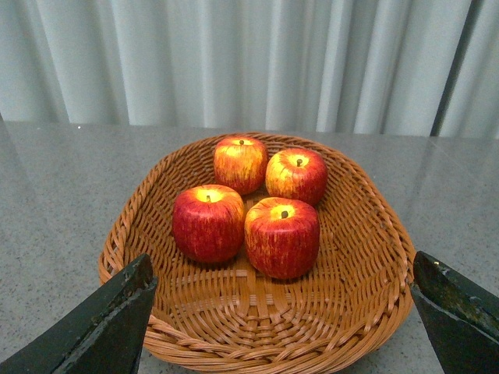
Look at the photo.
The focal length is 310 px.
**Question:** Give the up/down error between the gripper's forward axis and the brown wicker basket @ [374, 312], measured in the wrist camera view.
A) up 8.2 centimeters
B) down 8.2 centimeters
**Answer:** B)

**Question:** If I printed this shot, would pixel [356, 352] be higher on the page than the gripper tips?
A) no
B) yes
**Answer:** A)

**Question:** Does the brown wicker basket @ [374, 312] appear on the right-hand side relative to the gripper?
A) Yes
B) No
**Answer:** A)

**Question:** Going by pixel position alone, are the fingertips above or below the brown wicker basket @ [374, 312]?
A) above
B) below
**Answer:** A)

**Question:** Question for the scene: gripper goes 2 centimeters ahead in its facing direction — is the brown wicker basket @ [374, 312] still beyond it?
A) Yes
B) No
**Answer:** A)

